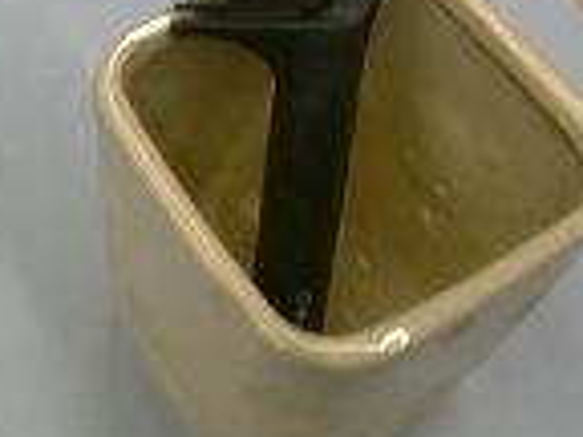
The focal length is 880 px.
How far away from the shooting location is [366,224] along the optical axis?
0.844ft

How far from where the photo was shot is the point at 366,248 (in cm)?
26.3

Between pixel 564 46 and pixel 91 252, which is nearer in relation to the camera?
pixel 91 252

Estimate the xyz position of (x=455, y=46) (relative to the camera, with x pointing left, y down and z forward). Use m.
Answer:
(-0.035, -0.037, 0.196)

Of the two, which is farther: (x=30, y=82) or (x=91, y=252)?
(x=30, y=82)

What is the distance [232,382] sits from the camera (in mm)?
171

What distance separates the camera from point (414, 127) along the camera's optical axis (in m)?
0.221

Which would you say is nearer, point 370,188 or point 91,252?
point 370,188

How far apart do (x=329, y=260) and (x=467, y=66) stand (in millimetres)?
54

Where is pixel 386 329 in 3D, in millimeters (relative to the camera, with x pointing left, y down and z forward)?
(-15, 18, 150)

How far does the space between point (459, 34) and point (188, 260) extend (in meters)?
0.080

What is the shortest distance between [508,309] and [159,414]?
0.366 feet

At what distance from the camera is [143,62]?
176mm

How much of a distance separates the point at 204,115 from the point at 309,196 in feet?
0.109

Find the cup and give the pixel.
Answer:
(342, 269)

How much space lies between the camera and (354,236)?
0.264 m

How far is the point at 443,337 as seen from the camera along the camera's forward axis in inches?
6.16

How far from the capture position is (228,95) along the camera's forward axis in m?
0.211
